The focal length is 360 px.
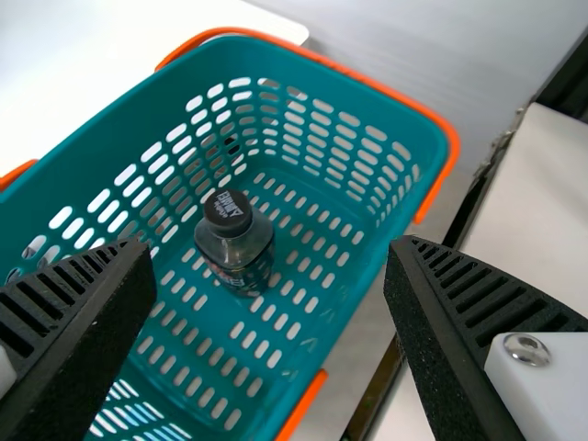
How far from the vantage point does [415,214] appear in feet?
0.853

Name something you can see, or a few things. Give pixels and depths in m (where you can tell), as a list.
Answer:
- basket [354, 265]
- black-capped bottle [237, 246]: 0.312 m

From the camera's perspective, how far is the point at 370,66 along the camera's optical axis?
685 mm

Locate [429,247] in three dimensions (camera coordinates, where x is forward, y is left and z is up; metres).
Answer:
(0.111, -0.042, -0.010)

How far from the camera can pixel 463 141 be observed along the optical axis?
0.690 meters

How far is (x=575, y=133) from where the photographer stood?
38.1 centimetres

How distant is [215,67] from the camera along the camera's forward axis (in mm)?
367

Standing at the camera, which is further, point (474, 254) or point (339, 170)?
point (339, 170)

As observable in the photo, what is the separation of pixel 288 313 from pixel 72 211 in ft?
0.810

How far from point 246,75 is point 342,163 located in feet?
0.498

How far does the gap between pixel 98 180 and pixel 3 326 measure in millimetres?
273

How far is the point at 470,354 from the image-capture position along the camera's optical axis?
0.072m

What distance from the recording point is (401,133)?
35.5 cm

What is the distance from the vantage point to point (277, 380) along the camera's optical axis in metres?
0.384

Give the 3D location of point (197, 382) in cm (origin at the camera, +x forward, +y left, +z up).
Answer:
(38.4, 10.5, -18.1)

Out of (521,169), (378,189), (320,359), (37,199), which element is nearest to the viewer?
(320,359)

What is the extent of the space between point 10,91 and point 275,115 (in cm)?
45.9

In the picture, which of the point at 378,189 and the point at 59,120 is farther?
the point at 59,120
